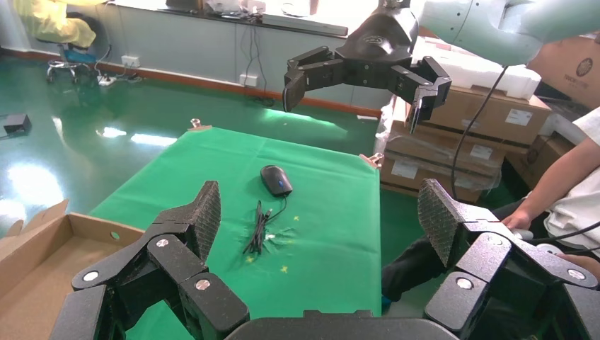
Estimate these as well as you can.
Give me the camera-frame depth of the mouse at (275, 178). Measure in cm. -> Approx. 74cm
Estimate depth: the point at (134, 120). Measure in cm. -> Approx. 245cm
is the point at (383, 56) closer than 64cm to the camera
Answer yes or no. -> Yes
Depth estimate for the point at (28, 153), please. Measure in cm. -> Approx. 198cm
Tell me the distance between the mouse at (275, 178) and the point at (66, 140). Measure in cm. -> Approx. 211cm
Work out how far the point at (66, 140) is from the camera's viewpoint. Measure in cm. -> Approx. 213cm
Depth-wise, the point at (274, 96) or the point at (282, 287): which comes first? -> The point at (282, 287)
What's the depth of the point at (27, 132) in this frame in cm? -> Approx. 218cm
